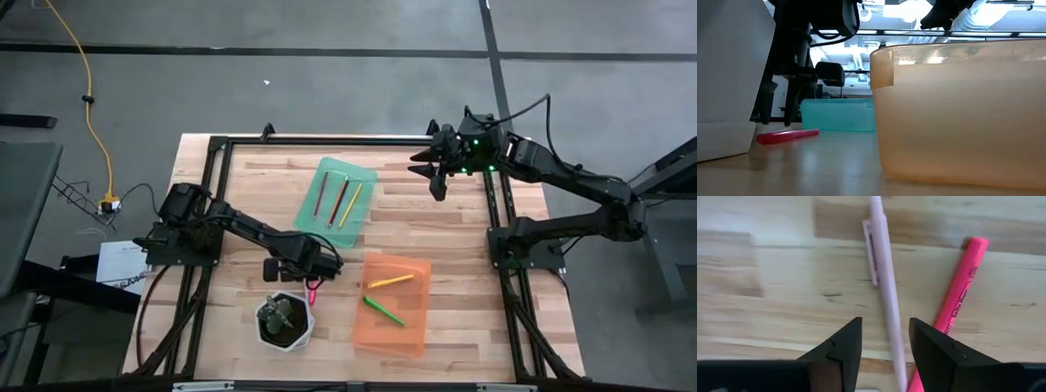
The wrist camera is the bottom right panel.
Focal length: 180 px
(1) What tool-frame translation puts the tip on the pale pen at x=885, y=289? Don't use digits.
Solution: left zero centimetres, up two centimetres and forward one centimetre
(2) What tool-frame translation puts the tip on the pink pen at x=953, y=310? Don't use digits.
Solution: right four centimetres, up one centimetre and forward one centimetre
